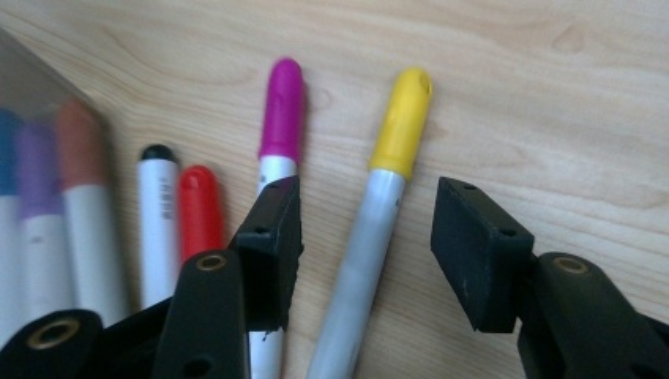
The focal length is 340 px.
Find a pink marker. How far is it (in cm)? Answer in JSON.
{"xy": [284, 106], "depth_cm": 14.1}
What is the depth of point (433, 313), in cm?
12.6
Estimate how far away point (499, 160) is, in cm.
13.8
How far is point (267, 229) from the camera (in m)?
0.07
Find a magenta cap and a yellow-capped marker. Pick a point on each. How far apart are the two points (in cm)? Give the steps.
Magenta cap: at (281, 130), depth ≈ 13.8 cm
Yellow-capped marker: at (398, 141), depth ≈ 13.3 cm
Gap in the image plane ≈ 4.6 cm
Depth gap = 13.8 − 13.3 = 0.5 cm
Distance = √(gap in the image plane² + depth gap²) = √(4.6² + 0.5²) = 4.6 cm
